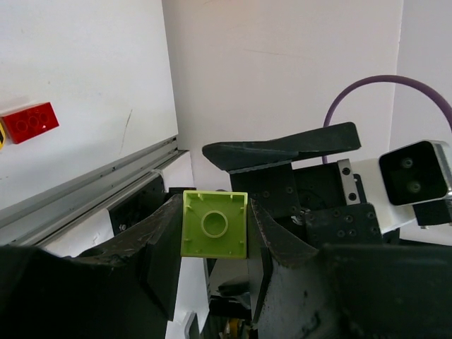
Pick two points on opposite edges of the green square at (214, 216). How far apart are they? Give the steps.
Actual size ≈ 3.2 cm
Edge pixels: (213, 257), (215, 191)
Size in pixels = √((215 - 213)² + (257 - 191)²) = 66 px
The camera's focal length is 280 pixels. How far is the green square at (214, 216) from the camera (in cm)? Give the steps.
Depth = focal length × actual size / size in pixels = 280 × 3.2 / 66 = 13.6 cm
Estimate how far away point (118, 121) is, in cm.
51.1
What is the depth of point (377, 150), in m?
0.688
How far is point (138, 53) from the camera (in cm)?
57.6
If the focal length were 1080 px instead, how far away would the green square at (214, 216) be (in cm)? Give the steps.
Depth = focal length × actual size / size in pixels = 1080 × 3.2 / 66 = 52.4 cm
